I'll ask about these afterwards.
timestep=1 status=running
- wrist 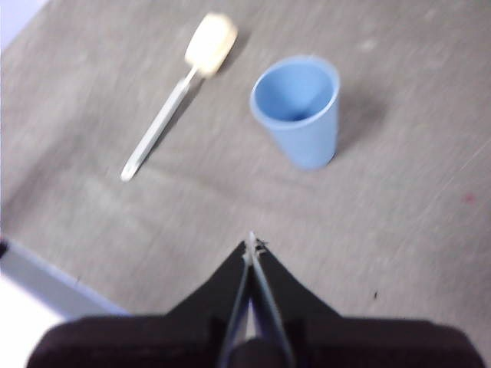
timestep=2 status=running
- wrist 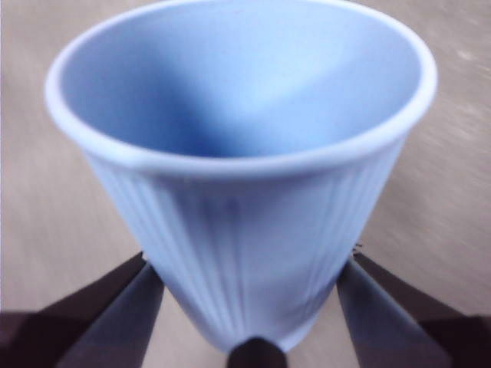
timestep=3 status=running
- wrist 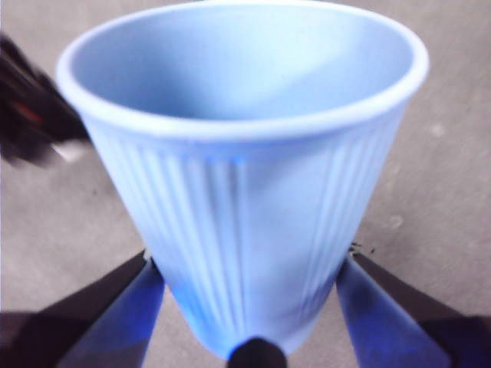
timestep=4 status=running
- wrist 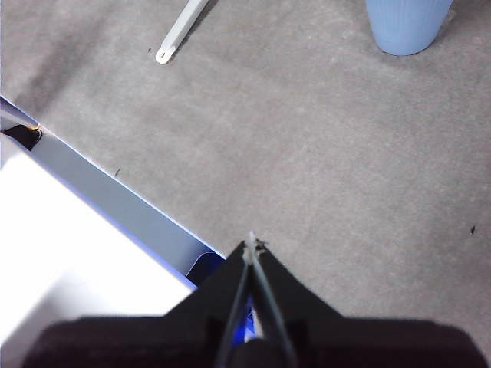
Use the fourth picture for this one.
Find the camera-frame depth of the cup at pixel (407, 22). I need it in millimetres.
I'd say 256mm.

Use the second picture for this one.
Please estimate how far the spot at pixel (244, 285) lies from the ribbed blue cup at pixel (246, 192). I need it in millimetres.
Close to 33mm.

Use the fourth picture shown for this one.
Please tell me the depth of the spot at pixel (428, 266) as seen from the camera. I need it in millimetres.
The camera is 273mm from the spot at pixel (428, 266).

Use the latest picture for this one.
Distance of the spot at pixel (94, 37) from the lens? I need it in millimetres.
Looks like 465mm.

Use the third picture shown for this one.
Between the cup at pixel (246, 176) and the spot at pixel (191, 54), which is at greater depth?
It would be the spot at pixel (191, 54).

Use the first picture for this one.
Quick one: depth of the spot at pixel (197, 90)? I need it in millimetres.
Roughly 523mm.

